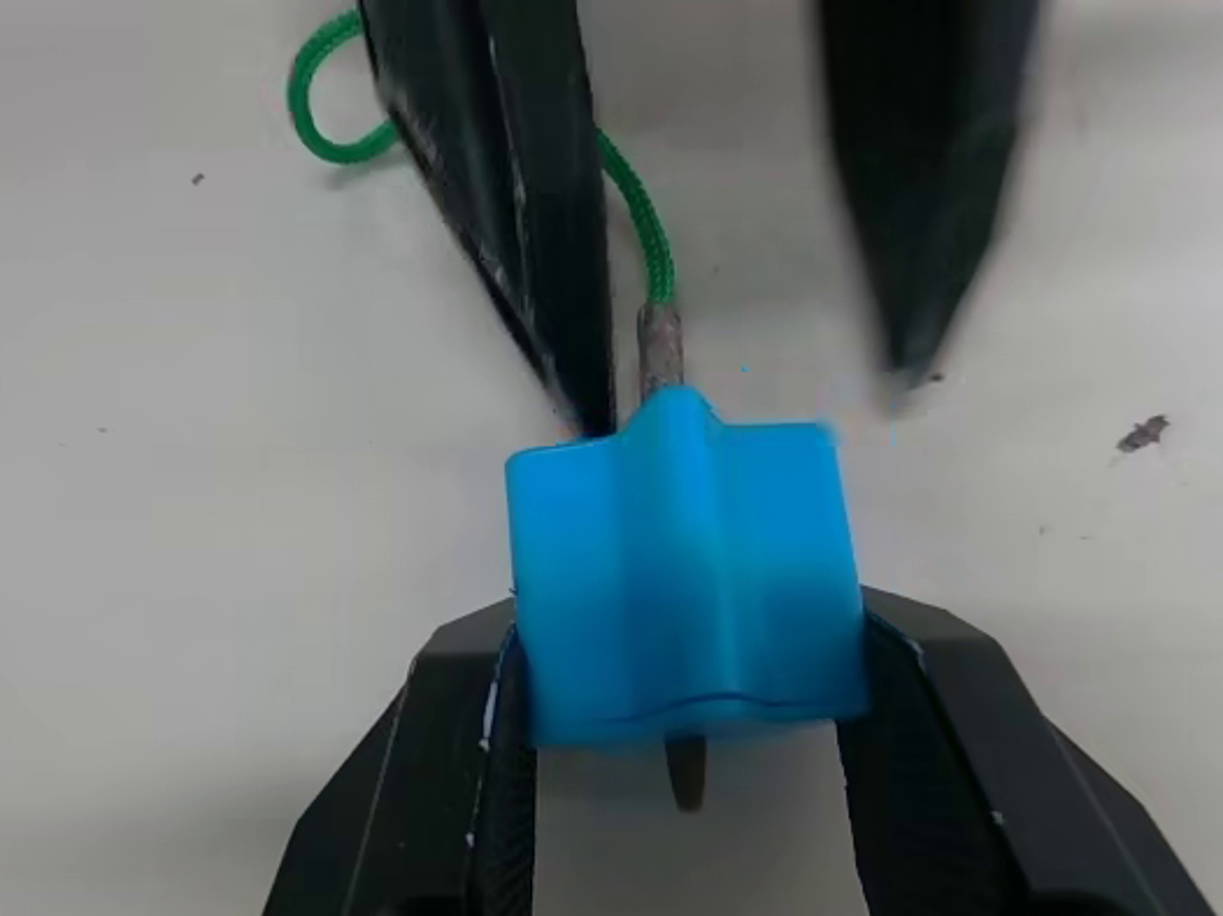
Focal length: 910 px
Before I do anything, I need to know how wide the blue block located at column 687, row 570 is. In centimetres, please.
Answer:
3.1 cm
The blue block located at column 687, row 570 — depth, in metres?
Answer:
0.077 m
